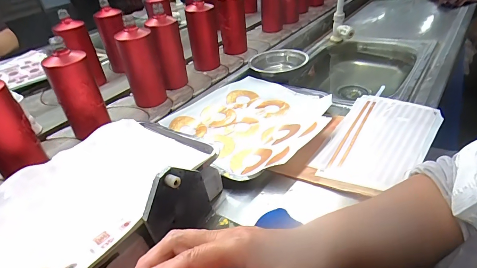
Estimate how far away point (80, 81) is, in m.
0.60
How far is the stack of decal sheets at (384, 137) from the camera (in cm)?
57.0
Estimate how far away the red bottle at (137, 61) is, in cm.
73.6
